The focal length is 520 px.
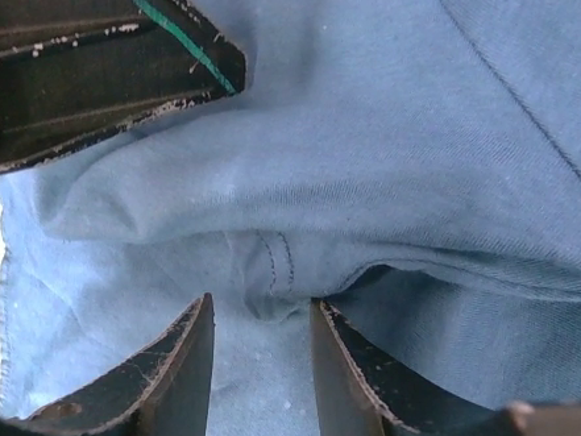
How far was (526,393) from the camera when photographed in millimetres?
117

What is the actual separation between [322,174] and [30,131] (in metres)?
0.07

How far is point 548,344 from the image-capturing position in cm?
11.3

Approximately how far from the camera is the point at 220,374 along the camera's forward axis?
17.2 cm

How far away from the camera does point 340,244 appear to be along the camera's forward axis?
0.13 m

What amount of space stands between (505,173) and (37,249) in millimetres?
198

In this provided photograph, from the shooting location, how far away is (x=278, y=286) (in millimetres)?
144

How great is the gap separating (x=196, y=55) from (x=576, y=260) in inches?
4.03

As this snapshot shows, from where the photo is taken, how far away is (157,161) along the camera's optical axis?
0.503 ft

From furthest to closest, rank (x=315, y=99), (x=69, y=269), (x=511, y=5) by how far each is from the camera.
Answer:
1. (x=69, y=269)
2. (x=315, y=99)
3. (x=511, y=5)

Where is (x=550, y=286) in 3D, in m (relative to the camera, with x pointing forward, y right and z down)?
(0.104, 0.052, 0.014)

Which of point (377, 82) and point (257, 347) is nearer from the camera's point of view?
point (377, 82)

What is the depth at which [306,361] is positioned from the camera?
15.4 centimetres

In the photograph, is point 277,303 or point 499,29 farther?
point 277,303

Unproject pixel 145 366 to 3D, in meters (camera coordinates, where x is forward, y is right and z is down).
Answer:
(0.091, -0.026, 0.027)

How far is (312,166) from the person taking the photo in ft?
0.41

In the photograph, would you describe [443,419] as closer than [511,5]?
Yes

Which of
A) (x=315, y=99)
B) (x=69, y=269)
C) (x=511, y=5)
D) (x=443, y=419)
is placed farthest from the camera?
(x=69, y=269)

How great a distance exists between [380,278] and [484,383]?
35 mm

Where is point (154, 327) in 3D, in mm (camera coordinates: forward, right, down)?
(185, -50, 40)

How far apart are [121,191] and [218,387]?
0.240 feet

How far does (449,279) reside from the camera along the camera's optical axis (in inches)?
4.61

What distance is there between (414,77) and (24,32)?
0.09 meters
